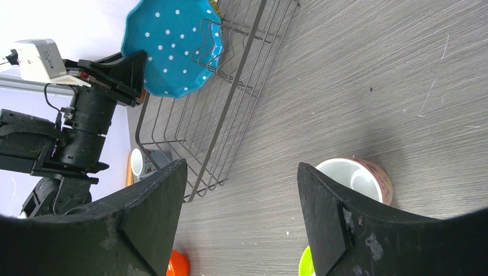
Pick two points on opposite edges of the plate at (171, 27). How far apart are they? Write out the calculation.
Physical size ≈ 19.5 cm
Edge pixels: (121, 48), (222, 48)
Apparent size = 222 − 121 = 101 px
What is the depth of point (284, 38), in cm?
43.7
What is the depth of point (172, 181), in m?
0.122
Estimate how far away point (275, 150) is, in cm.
44.4
